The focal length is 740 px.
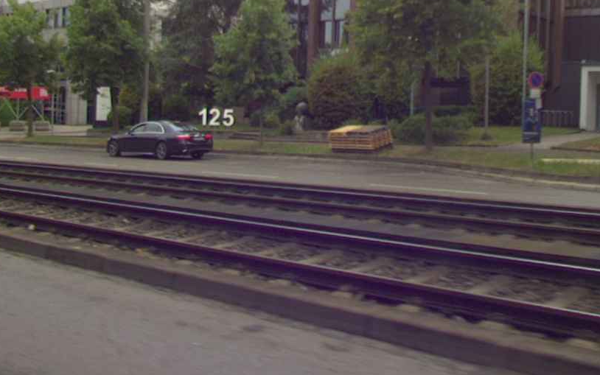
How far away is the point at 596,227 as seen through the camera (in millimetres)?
9711

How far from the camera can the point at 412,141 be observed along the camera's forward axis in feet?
97.2

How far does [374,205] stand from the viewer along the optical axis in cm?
1214

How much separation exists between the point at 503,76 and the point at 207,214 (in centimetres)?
2366

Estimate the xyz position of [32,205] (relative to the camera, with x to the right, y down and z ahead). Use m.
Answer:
(-4.44, 0.28, 12.39)

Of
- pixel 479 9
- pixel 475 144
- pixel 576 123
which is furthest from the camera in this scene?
pixel 576 123

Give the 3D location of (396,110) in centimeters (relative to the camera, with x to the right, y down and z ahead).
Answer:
(459, -358, 3490)

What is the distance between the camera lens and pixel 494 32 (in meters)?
22.7

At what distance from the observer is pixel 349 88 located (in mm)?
34288

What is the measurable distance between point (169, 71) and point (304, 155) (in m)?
18.3

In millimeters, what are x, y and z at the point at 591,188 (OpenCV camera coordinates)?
(6742, 28, 17046)

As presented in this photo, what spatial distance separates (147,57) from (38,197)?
73.9 feet

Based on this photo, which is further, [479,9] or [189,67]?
[189,67]

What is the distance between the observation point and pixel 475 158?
2313cm

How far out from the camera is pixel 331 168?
2584cm

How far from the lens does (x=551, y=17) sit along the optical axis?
38463 mm

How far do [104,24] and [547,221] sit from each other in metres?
28.6

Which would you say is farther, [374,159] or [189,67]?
[189,67]

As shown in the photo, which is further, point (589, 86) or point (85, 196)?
point (589, 86)

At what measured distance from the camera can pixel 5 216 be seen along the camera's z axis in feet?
38.5

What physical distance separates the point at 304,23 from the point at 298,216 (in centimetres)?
3404

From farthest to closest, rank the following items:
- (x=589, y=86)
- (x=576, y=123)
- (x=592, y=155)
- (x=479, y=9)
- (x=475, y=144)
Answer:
(x=576, y=123) > (x=589, y=86) > (x=475, y=144) > (x=479, y=9) > (x=592, y=155)

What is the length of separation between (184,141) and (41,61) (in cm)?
1796
